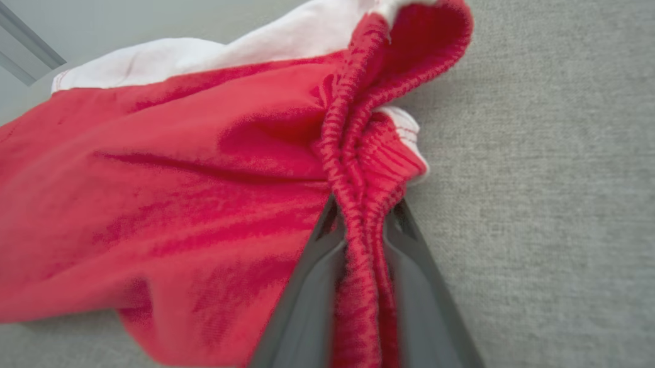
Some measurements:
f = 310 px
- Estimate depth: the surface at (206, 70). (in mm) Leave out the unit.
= 148
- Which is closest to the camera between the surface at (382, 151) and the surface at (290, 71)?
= surface at (382, 151)
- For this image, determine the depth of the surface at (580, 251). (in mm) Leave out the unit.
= 72
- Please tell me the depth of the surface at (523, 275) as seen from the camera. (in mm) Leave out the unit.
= 75
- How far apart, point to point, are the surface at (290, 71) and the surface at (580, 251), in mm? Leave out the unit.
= 112
